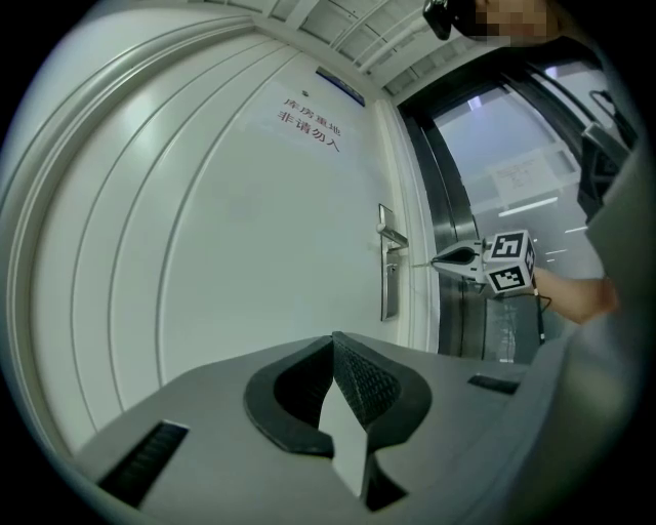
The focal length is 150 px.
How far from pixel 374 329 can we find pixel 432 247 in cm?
45.5

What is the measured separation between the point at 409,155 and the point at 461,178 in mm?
369

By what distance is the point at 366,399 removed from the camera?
69 mm

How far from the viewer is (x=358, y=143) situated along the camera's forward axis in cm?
45.1

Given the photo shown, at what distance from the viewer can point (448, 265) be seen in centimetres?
27.5

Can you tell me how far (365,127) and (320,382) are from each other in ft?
2.54

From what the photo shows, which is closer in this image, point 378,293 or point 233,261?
point 233,261

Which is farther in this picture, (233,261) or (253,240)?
(253,240)

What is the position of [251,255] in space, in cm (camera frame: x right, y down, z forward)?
(-12.0, -0.6, 22.0)

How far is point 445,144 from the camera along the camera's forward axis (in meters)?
0.72

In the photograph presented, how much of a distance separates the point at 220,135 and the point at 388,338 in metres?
0.60

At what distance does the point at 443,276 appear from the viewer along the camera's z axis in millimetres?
583

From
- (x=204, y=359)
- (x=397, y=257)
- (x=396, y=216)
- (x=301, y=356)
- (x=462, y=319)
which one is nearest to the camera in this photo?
(x=301, y=356)

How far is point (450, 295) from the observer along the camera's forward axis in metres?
0.54

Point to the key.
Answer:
[422,265]

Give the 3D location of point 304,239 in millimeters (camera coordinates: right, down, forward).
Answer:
(-47, -37, 280)

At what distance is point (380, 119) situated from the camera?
629 millimetres

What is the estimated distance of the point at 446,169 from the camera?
710 millimetres
